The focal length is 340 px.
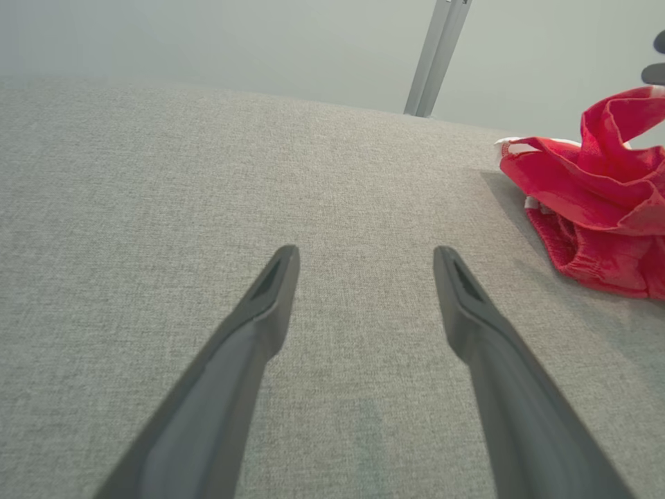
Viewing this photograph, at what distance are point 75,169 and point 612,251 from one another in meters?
0.342

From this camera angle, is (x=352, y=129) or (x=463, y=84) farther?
(x=463, y=84)

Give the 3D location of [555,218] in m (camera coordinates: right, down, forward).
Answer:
(0.170, -0.023, 0.244)

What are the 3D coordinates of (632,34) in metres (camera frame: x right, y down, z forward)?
(0.697, -0.502, 0.694)

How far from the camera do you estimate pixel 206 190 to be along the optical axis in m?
0.217

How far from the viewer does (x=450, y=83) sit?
0.729m

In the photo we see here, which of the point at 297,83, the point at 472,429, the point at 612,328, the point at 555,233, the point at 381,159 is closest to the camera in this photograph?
the point at 472,429

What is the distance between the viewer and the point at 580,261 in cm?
20.4

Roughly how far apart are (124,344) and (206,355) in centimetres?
9.6

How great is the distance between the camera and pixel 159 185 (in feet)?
0.703

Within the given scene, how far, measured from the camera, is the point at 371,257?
200 mm

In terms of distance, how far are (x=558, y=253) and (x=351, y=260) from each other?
14.6 centimetres

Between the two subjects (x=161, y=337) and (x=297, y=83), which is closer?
(x=161, y=337)

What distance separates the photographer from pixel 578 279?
0.693 feet

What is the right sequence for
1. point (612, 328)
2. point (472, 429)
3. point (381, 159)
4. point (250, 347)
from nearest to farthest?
point (250, 347) < point (472, 429) < point (612, 328) < point (381, 159)

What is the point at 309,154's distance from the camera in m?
0.268

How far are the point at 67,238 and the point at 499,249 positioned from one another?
0.832 feet

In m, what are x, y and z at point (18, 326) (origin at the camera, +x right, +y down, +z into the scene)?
(-0.129, 0.032, 0.143)

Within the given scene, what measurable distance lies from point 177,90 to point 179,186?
15.5 centimetres

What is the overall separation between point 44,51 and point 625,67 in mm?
1230

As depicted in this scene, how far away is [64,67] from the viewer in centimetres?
57.1

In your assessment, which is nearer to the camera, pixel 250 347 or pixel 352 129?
pixel 250 347

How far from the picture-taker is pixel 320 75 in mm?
668
